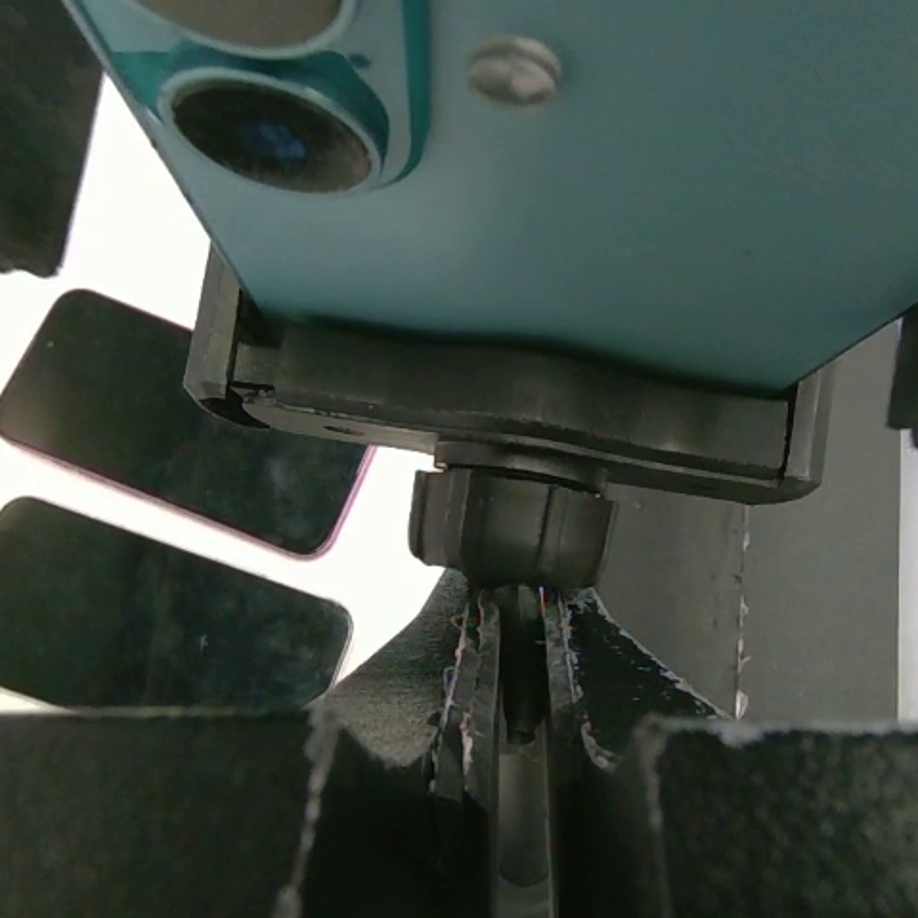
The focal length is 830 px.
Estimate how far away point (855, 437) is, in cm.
36.5
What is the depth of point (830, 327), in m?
0.088
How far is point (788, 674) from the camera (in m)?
0.336
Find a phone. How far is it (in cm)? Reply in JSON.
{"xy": [98, 410], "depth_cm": 33.7}
